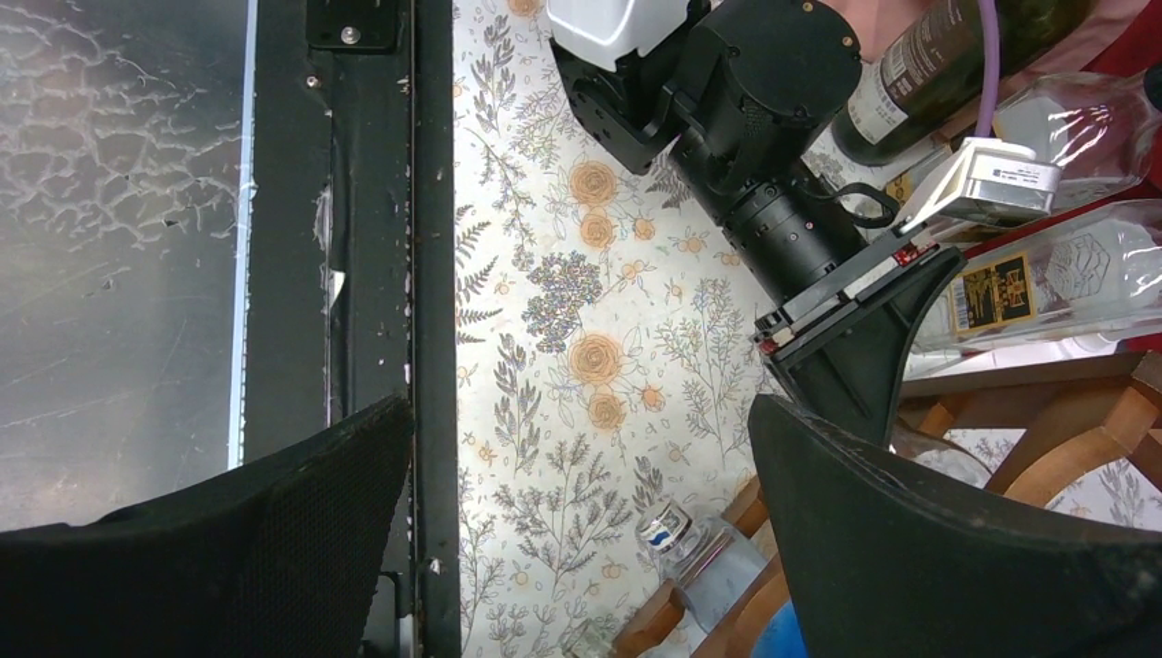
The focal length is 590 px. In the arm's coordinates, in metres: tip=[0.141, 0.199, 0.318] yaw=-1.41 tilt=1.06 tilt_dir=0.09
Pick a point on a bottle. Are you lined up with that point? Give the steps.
Bottle: pixel (711, 561)
Spot straight below the gripper: (540, 433)
Error right in the image ~ 0.105 m
Error up in the image ~ -0.081 m
Image right, in the arm's axes = (cos(yaw), sin(yaw)) = (cos(-1.41), sin(-1.41)) = (0.160, -0.987)
Image up, in the arm's axes = (-sin(yaw), cos(yaw)) = (0.987, 0.160)
Move = error right * image right + error up * image up = 0.105 * (0.160, -0.987) + (-0.081) * (0.987, 0.160) = (-0.063, -0.117) m
Target = tip + move = (0.141, 0.199) + (-0.063, -0.117) = (0.078, 0.082) m
Length of the move = sqrt((-0.063)**2 + (-0.117)**2) = 0.133 m
Lined up (within 0.02 m)? 0.133 >= 0.02, so no
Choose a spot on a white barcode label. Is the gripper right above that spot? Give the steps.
White barcode label: pixel (962, 318)
Spot straight below the gripper: (540, 433)
Error right in the image ~ 0.308 m
Error up in the image ~ 0.082 m
Image right, in the arm's axes = (cos(yaw), sin(yaw)) = (cos(-1.41), sin(-1.41)) = (0.160, -0.987)
Image up, in the arm's axes = (-sin(yaw), cos(yaw)) = (0.987, 0.160)
Move = error right * image right + error up * image up = 0.308 * (0.160, -0.987) + 0.082 * (0.987, 0.160) = (0.130, -0.291) m
Target = tip + move = (0.141, 0.199) + (0.130, -0.291) = (0.271, -0.092) m
Length of the move = sqrt(0.130**2 + (-0.291)**2) = 0.319 m
Lined up (within 0.02 m)? 0.319 >= 0.02, so no
